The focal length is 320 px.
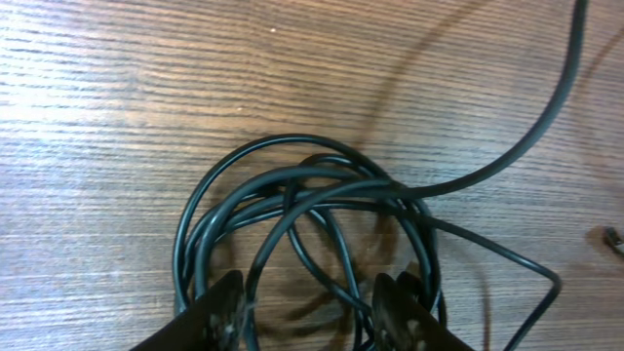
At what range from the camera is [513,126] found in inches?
6.04

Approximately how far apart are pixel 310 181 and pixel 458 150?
73 mm

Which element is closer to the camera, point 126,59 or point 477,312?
point 126,59

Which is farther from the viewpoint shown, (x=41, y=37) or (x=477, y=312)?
(x=477, y=312)

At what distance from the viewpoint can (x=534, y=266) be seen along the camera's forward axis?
0.166 metres

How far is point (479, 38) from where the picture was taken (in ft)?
0.471

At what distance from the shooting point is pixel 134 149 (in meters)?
0.117

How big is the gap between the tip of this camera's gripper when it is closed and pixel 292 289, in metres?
0.045

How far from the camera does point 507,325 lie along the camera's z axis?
0.549 ft

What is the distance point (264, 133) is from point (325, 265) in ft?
0.205

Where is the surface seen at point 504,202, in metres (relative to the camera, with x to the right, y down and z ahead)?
(0.096, 0.013, 0.158)

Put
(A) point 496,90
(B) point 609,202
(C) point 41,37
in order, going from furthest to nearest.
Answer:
1. (B) point 609,202
2. (A) point 496,90
3. (C) point 41,37

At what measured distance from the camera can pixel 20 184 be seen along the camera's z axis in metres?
0.110

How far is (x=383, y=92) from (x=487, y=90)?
0.174 ft

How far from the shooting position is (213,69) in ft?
0.393

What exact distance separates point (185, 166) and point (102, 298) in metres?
0.060

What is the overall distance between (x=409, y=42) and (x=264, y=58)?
0.206 ft

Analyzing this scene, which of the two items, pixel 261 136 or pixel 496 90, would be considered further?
pixel 496 90

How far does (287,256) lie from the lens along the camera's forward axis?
134mm

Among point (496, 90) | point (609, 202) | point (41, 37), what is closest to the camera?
point (41, 37)

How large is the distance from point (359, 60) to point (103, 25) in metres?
0.096

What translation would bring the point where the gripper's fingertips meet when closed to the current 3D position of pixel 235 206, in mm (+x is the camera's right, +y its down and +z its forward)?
(-28, -23, 23)

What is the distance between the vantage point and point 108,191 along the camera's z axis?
0.381ft

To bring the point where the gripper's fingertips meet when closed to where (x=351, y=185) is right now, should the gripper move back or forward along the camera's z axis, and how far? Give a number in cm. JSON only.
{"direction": "forward", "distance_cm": 2.6}

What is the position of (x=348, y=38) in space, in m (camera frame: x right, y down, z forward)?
(0.015, -0.057, 0.130)

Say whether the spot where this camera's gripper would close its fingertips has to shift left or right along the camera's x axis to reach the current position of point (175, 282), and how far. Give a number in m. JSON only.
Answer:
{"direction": "left", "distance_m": 0.049}

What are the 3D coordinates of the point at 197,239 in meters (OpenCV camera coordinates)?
(-0.044, 0.024, 0.119)
